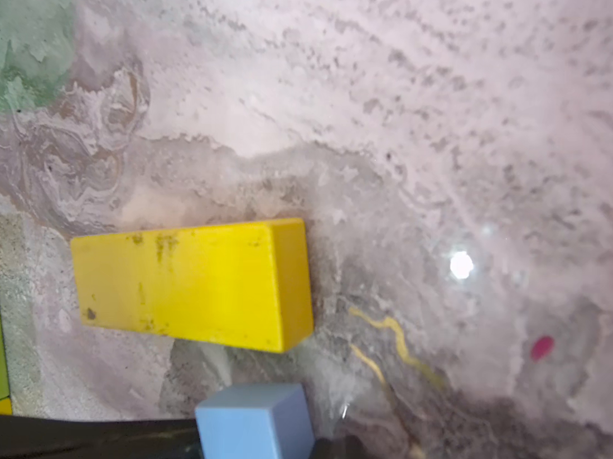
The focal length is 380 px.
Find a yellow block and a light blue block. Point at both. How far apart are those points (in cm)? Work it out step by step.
Yellow block: pixel (215, 284), depth ~ 9.5 cm
Light blue block: pixel (256, 432), depth ~ 9.3 cm
Offset across the image ~ 3.6 cm
Depth offset = 9.5 - 9.3 = 0.2 cm
Total distance = sqrt(offset across the image**2 + depth offset**2) = sqrt(3.6**2 + 0.2**2) = 3.6 cm
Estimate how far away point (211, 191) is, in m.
0.112
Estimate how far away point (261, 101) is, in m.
0.100
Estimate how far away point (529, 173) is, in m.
0.071
